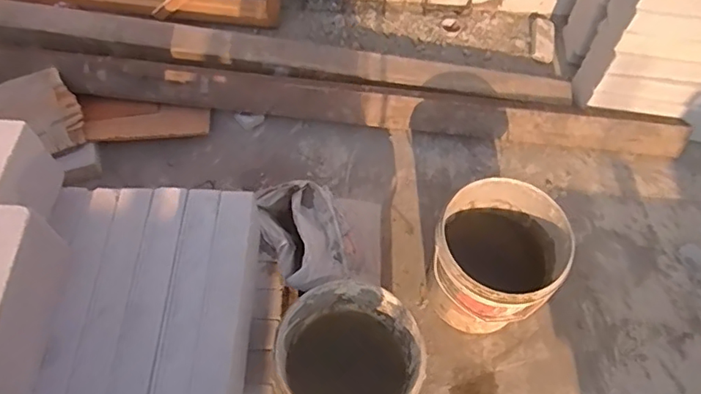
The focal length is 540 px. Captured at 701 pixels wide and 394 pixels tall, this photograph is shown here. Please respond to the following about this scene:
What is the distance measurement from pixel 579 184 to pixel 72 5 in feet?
5.898

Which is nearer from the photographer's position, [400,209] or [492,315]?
[492,315]

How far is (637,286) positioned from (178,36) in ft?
5.333

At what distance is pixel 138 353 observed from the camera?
1.054 m

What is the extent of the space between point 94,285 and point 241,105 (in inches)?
32.39

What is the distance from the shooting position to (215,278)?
1149 millimetres

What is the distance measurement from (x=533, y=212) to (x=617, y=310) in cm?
46.6

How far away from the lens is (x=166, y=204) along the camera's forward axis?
1214 millimetres

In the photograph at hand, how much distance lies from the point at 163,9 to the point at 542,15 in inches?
54.51

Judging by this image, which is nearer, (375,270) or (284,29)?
(375,270)

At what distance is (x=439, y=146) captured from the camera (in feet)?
5.865

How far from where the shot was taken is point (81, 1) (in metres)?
1.858

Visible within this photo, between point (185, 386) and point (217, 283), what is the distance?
217 mm

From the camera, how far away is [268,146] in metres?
1.751

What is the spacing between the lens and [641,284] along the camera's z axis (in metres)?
1.520

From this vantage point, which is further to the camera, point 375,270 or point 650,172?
point 650,172

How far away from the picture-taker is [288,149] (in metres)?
1.755

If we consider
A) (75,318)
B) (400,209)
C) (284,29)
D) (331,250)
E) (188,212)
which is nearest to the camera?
(75,318)

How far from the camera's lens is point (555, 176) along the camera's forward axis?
1.732 metres

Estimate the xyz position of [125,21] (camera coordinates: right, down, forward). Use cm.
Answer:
(-74.7, -58.4, 180.4)

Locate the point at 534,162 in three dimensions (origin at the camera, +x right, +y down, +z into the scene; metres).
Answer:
(0.595, -0.112, 1.751)

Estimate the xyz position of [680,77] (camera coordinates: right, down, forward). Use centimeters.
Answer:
(99.8, -36.2, 164.0)

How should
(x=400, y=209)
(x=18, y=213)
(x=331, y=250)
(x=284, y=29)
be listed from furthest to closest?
(x=284, y=29) > (x=400, y=209) > (x=331, y=250) > (x=18, y=213)
